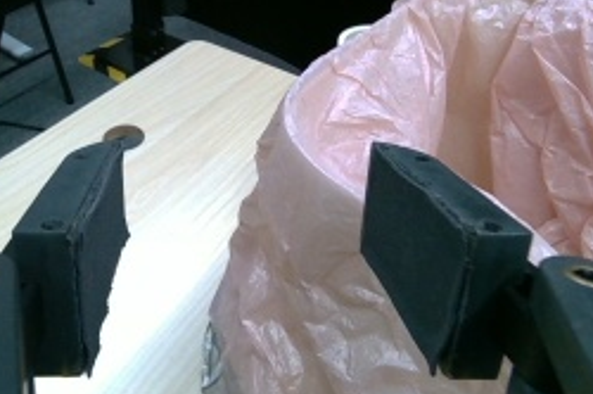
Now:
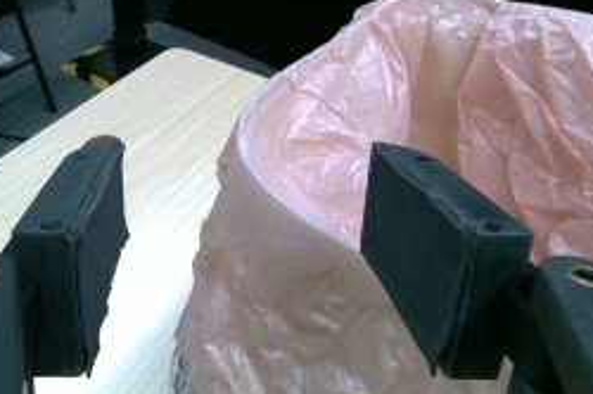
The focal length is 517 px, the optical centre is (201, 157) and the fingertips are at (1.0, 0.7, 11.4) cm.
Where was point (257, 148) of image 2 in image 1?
[302, 128]
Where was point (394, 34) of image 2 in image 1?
[432, 23]
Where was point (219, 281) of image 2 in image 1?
[257, 259]
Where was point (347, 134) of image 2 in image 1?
[387, 118]
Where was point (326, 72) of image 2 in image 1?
[366, 57]
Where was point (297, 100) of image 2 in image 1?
[338, 84]
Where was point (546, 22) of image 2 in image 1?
[587, 13]
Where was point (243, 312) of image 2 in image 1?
[283, 288]
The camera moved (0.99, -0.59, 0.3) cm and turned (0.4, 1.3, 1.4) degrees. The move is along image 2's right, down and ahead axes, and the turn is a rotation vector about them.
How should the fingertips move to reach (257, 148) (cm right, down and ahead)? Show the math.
Match in image 1: (302, 128)
Lens distortion: small
Without the rotation = (302, 128) rotated by (-0.4, -1.3, -1.4) degrees = (289, 129)
Parallax in x = 289 - 257 = 32 px
Pixels from centre = 289 - 201 = 88 px
Depth = (focal length * move right - pixels from centre * move ahead) / parallax = (517 * 0.99 - 88 * 0.3) / 32 = (511.83 - 26.4) / 32 = 485.43 / 32 = 15.2 cm
Right of the camera = (x - centre x) * depth / focal length = (257 - 201) * 15.2 / 517 = 1.6 cm
Down from the camera = (y - centre y) * depth / focal length = (148 - 157) * 15.2 / 517 = -0.3 cm
From the fingertips = (right, down, depth) - fingertips = (1.6, -0.3, 15.2) - (1.0, 0.7, 11.4) = (0.6, -1.0, 3.8) cm
Between the fingers? no
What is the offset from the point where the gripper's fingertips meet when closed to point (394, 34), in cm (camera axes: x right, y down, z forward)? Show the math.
Match in image 1: (432, 23)
Lens distortion: small
Without the rotation = (432, 23) rotated by (-0.4, -1.3, -1.4) degrees = (414, 23)
Parallax in x = 414 - 394 = 20 px
Pixels from centre = 414 - 201 = 213 px
Depth = (focal length * move right - pixels from centre * move ahead) / parallax = (517 * 0.99 - 213 * 0.3) / 20 = (511.83 - 63.9) / 20 = 447.93 / 20 = 22.4 cm
Right of the camera: about 8.5 cm
Down from the camera: about -5.4 cm
From the fingertips = (right, down, depth) - fingertips = (8.5, -5.4, 22.4) - (1.0, 0.7, 11.4) = (7.5, -6.1, 11.0) cm
Between the fingers? no
